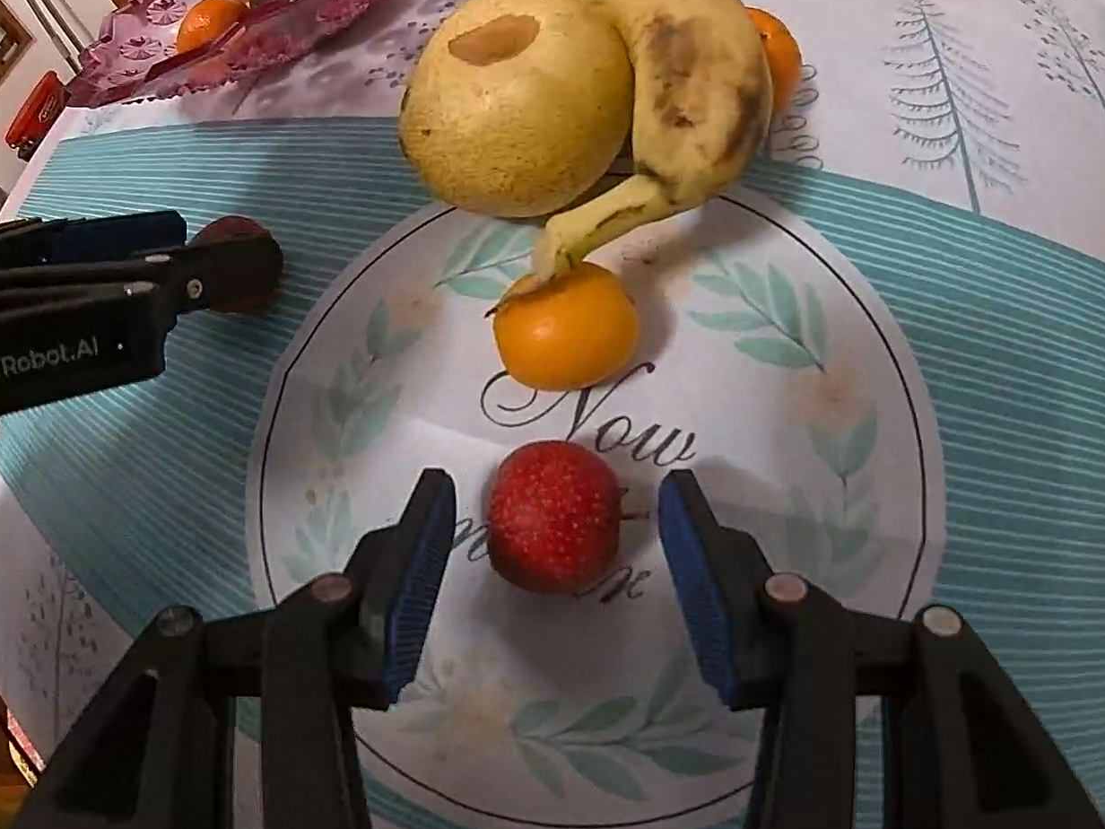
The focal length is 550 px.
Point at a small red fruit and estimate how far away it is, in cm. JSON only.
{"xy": [552, 513], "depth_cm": 10.3}
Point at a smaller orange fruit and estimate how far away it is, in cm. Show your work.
Location: (566, 335)
Edge pixels: (502, 364), (632, 301)
Size in the image = sqrt((632 - 502)^2 + (364 - 301)^2) = 144 px
Real size ≈ 3.4 cm
Distance from the camera = focal length * real size / size in the image = 550 * 3.4 / 144 = 13.0 cm
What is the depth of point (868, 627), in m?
0.068
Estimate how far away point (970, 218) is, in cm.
14.5
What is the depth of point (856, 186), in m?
0.157
